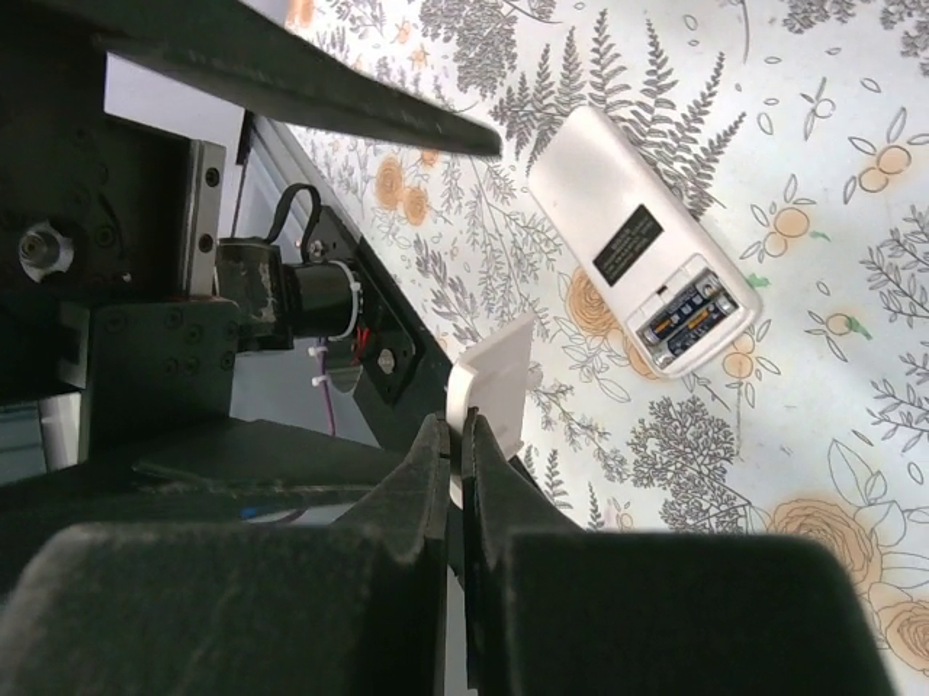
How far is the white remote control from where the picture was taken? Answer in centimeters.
Approximately 24.4 cm
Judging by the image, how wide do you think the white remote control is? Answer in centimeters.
Approximately 5.2 cm
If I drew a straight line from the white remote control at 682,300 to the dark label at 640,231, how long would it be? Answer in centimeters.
Approximately 3.6 cm
